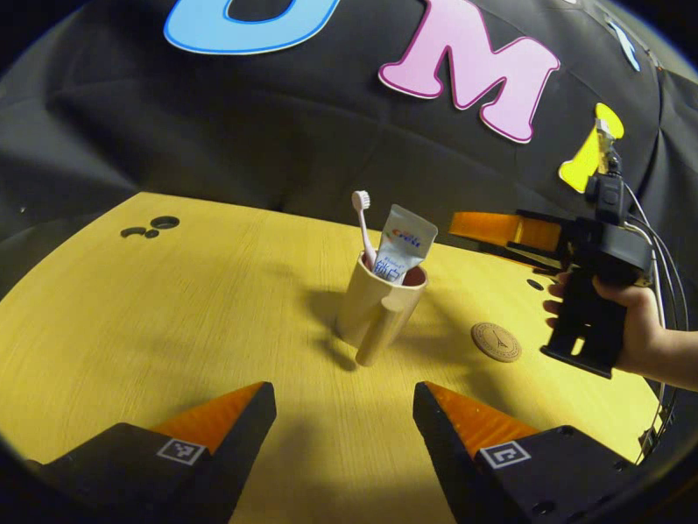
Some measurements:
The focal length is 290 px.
deeper object, the yellow desktop at [139, 336] vs the point at [134, 152] ... The point at [134, 152].
deeper object, the point at [369, 254] vs the point at [310, 305] ... The point at [310, 305].
estimated 3D distance, the yellow desktop at [139, 336] to the point at [321, 173] ... 16.3 in.
